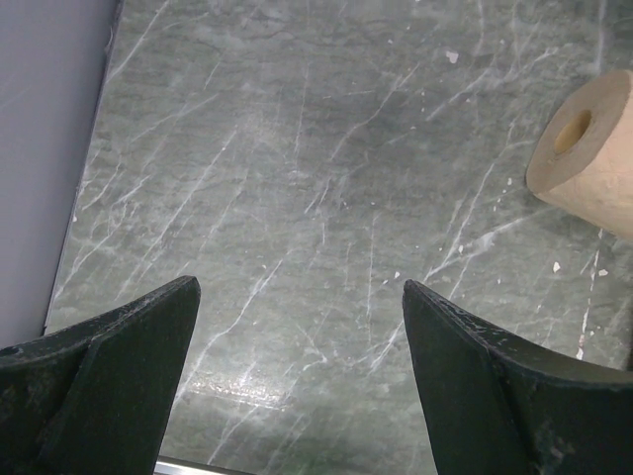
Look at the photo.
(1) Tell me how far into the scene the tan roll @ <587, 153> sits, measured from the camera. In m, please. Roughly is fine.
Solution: 0.30
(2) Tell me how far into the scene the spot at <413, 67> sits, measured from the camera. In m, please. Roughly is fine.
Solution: 0.38
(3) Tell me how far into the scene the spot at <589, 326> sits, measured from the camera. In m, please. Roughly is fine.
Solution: 0.38
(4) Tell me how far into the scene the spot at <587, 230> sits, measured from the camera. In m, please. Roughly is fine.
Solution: 0.38
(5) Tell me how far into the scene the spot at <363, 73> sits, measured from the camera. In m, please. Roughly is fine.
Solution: 0.38
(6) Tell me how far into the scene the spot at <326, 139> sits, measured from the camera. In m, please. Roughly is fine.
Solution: 0.37
